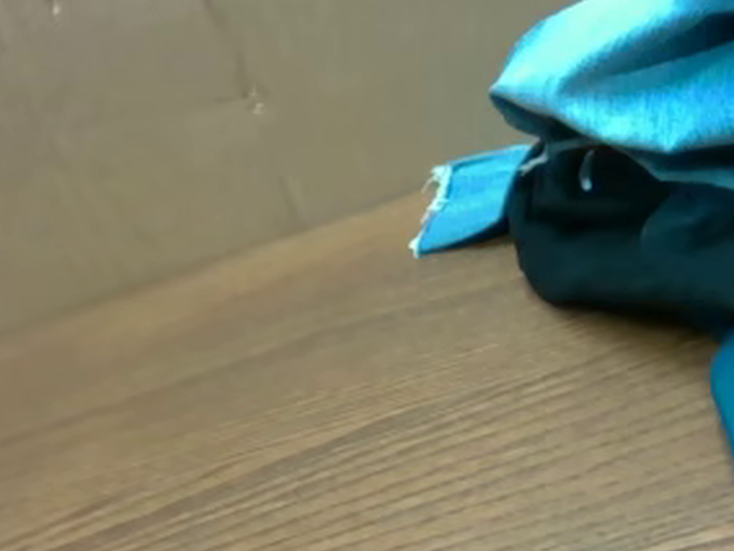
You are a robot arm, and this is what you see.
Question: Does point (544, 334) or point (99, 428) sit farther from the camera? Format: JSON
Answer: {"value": "point (99, 428)"}

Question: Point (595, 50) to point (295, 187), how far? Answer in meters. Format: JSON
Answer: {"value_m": 0.314}

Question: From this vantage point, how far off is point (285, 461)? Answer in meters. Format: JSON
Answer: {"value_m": 0.409}

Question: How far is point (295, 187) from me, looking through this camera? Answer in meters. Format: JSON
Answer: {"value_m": 0.637}

